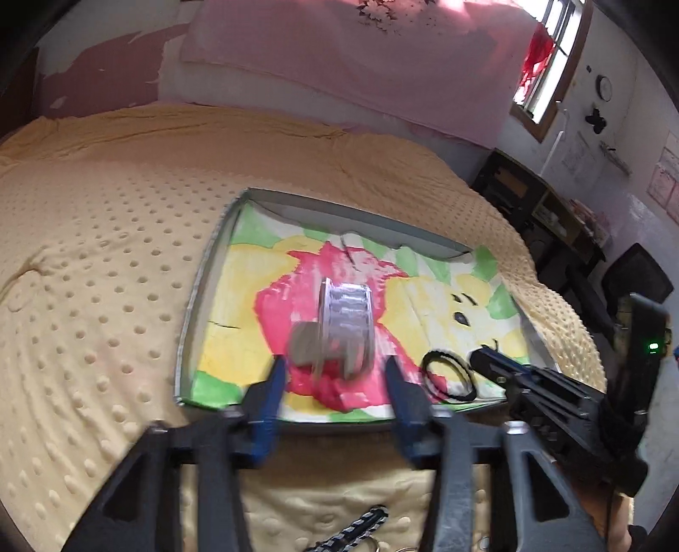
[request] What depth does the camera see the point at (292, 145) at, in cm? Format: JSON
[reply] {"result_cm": 66.9}
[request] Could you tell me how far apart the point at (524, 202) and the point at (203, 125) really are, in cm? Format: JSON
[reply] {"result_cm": 118.1}
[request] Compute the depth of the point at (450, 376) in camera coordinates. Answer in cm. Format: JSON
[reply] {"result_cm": 20.0}
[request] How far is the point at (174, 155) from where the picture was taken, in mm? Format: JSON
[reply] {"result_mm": 432}
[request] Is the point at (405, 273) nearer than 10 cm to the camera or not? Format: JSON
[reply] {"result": false}
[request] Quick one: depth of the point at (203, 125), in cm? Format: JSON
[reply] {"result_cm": 60.8}
